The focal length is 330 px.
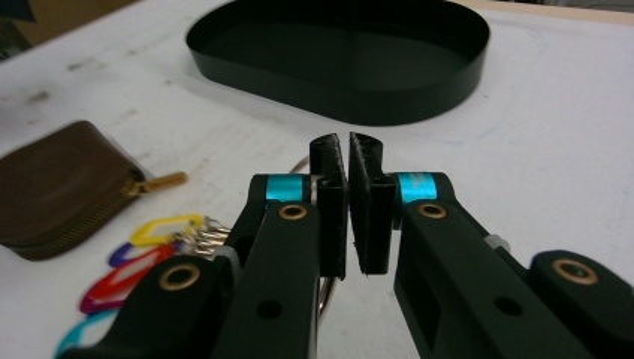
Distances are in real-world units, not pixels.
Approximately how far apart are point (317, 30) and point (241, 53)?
3.39 inches

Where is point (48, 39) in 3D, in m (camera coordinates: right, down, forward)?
(-1.224, -0.636, 1.473)

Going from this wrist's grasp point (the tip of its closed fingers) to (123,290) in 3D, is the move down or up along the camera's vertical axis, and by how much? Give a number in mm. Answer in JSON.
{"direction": "down", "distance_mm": 51}

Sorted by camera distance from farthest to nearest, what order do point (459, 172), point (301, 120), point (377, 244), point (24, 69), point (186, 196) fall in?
point (24, 69), point (301, 120), point (186, 196), point (459, 172), point (377, 244)

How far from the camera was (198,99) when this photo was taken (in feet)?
0.981

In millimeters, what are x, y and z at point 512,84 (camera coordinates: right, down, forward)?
(145, -70, 240)

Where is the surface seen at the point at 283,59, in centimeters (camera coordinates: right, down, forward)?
(-3.3, -11.9, 32.3)

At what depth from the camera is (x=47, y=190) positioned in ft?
0.657

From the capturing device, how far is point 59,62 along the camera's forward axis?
0.421m

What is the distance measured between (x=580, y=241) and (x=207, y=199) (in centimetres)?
20.5

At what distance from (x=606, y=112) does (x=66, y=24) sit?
1965 millimetres

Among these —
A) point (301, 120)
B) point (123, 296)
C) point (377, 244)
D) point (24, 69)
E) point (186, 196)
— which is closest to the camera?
point (377, 244)

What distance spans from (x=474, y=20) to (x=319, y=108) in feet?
0.487

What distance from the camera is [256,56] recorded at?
1.108 feet

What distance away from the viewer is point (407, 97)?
0.211 metres

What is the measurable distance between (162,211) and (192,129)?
8.4 centimetres

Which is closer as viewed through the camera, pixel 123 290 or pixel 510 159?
pixel 123 290

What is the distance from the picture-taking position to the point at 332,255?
90 millimetres

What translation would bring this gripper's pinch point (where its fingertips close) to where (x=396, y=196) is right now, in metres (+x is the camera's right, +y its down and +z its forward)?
(0.013, -0.002, -0.024)

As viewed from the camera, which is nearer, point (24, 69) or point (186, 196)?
point (186, 196)

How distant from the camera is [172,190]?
0.726ft

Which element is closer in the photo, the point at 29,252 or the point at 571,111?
the point at 29,252

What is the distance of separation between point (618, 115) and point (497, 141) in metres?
0.077

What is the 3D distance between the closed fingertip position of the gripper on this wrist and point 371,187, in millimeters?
29

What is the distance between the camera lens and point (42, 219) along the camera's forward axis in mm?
185

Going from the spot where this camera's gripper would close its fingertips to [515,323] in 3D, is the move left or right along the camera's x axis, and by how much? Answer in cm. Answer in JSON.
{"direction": "right", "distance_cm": 2.0}

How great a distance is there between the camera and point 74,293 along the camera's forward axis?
17.9cm
